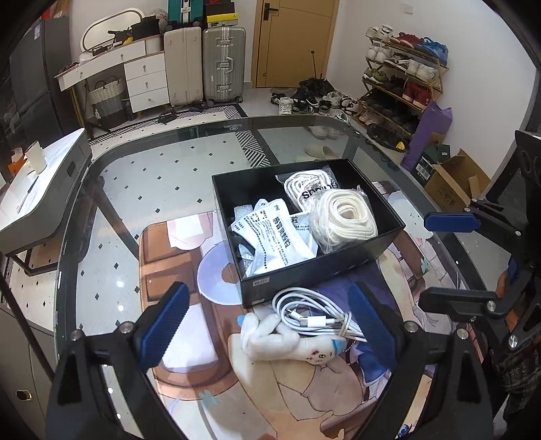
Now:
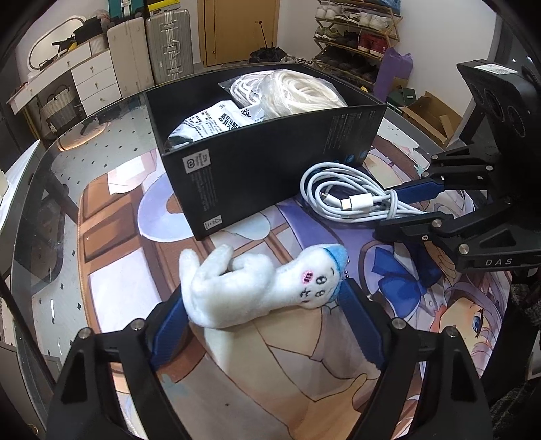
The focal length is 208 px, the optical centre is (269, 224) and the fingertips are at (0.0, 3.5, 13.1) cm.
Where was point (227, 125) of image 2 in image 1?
[279, 231]
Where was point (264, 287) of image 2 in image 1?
[292, 348]
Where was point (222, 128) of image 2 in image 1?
[276, 234]
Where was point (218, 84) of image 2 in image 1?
[275, 176]
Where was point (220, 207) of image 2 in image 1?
[266, 295]
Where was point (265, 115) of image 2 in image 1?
[309, 228]
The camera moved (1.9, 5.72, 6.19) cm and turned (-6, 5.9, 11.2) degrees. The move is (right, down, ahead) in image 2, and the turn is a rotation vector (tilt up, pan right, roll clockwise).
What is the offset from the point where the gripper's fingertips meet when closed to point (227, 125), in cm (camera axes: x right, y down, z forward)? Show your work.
In image 1: (279, 231)
Lens distortion: too large to triangulate
Depth by eye ≈ 13.6 cm
Right of the camera ≈ -3.1 cm
Down from the camera ≈ -7.2 cm
Offset = (right, down, depth) - fingertips = (-3.1, -7.2, 13.6) - (0.0, 3.5, 13.1) = (-3.1, -10.7, 0.5) cm
Would the fingertips close on that exact spot? no
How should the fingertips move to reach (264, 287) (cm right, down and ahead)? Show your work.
In image 1: (292, 348)
Lens distortion: too large to triangulate
Depth by eye ≈ 9.4 cm
Right of the camera = (x - centre x) * depth / focal length = (264 - 269) * 9.4 / 208 = -0.2 cm
Down from the camera = (y - centre y) * depth / focal length = (287 - 224) * 9.4 / 208 = 2.8 cm
Offset = (right, down, depth) - fingertips = (-0.2, 2.8, 9.4) - (0.0, 3.5, 13.1) = (-0.2, -0.7, -3.7) cm
Would the fingertips close on that exact spot? maybe
